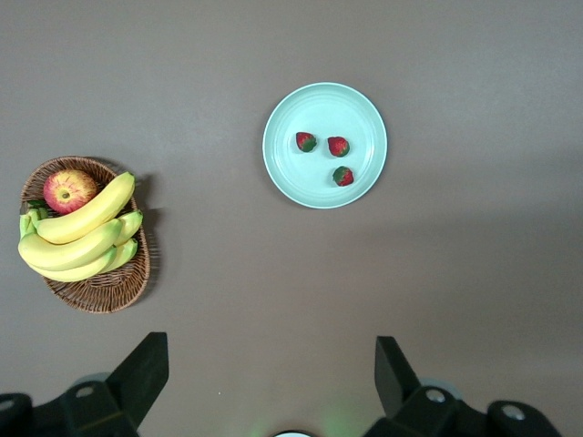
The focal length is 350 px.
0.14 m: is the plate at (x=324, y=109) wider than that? yes
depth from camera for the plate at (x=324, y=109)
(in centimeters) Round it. ~57 cm
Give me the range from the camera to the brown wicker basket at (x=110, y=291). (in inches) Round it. ~25 in
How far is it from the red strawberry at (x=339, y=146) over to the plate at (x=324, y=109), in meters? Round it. ~0.07 m
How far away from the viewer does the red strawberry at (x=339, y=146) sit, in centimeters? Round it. ~56 cm
